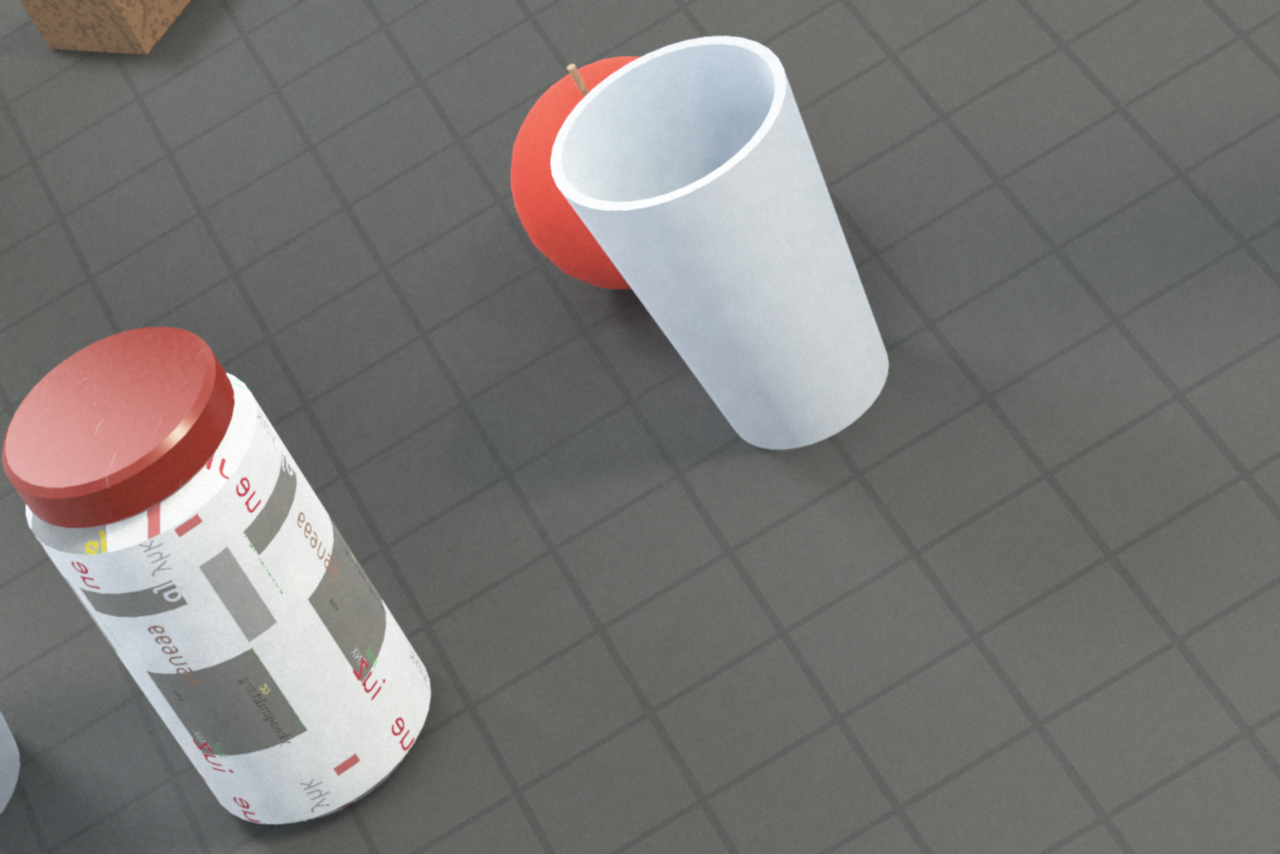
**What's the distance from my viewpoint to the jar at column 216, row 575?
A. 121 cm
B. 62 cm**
A

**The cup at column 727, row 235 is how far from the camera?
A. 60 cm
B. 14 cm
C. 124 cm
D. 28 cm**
C

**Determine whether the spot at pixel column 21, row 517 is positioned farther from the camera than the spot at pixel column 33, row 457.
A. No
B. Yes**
B

